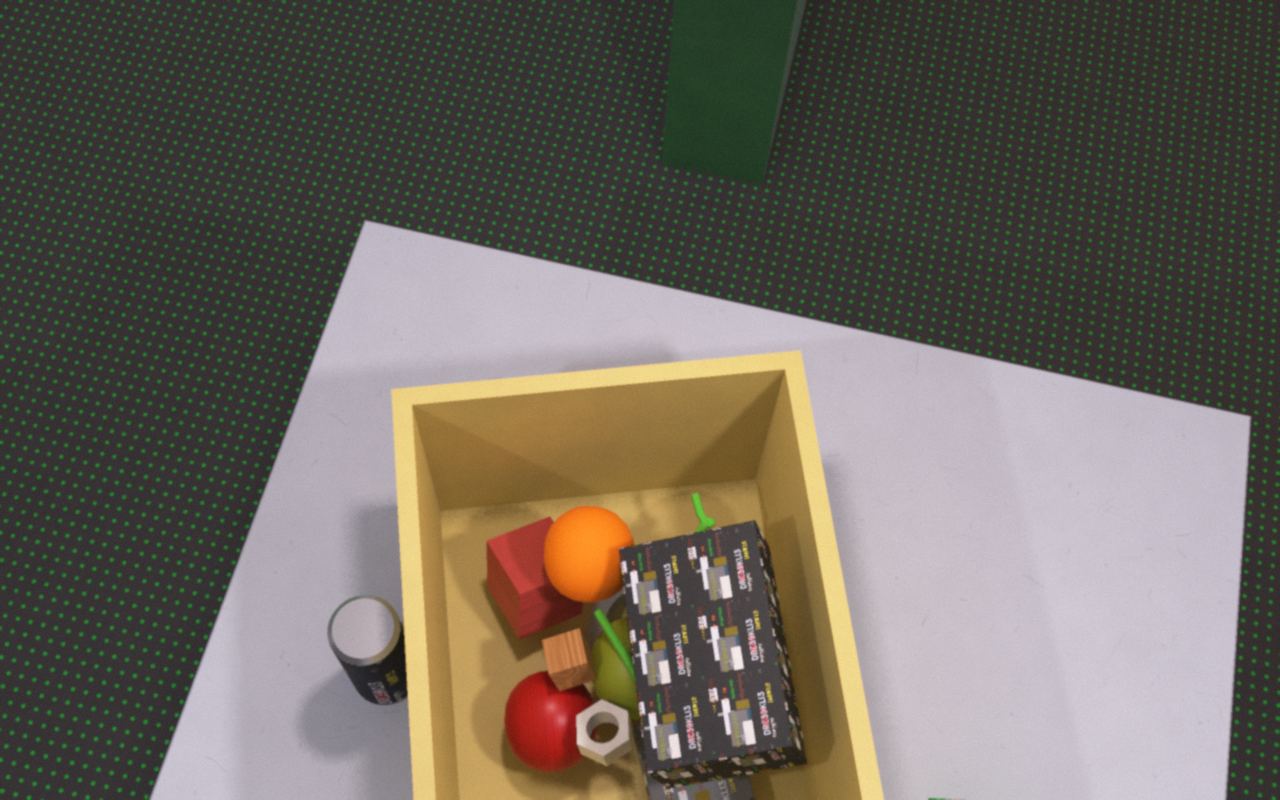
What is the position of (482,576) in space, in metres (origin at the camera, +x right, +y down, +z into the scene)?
(-0.132, 0.148, 1.226)

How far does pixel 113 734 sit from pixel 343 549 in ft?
2.623

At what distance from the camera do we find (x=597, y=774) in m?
1.160

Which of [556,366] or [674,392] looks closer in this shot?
[674,392]

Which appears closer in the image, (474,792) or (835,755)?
(835,755)

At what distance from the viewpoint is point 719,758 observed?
98.5 cm

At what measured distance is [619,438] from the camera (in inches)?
45.40

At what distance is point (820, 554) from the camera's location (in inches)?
39.91

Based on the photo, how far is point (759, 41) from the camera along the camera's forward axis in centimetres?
192.6

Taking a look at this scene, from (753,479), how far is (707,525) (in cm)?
13.8

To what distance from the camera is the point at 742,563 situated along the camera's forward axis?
1.037m

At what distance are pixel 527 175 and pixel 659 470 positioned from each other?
1.088 metres

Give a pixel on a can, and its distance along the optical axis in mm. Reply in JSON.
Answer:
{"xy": [370, 648], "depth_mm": 1064}

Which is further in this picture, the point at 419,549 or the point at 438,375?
the point at 438,375

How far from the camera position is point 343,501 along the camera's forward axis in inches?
49.34

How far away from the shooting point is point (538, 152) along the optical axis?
2.238m

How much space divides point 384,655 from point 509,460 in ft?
0.622

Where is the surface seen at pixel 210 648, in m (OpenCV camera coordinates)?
(-0.351, 0.203, 1.196)
